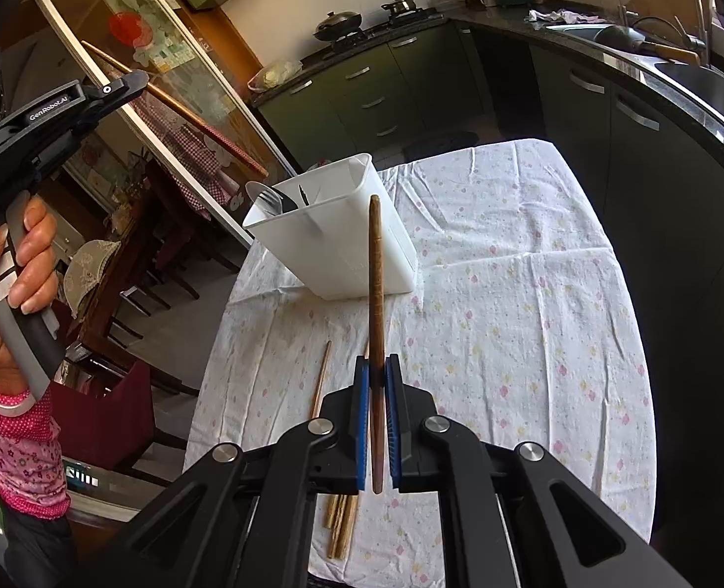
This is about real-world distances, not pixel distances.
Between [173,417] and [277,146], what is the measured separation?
6.149 ft

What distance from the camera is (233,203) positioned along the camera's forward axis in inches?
50.46

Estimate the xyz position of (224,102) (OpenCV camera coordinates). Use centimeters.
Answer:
(-77.6, -106.6, 133.3)

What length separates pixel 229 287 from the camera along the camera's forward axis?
1.958m

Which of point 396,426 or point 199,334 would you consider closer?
point 396,426

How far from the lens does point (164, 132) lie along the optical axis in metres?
0.924

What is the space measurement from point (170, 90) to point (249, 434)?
4.780 ft

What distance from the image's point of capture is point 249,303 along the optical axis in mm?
494

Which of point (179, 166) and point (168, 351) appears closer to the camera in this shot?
point (179, 166)

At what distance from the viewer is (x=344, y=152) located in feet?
6.214

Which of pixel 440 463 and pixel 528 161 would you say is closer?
pixel 440 463

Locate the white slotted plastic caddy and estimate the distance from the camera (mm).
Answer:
(340, 235), 282 mm

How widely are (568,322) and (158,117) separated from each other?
56.55 inches

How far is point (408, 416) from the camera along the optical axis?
3.26 inches

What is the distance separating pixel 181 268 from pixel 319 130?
1.846m

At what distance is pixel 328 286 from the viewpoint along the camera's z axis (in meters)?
0.376

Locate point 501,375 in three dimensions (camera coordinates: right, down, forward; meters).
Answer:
(0.130, 0.076, 0.259)

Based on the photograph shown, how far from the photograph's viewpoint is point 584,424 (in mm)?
195
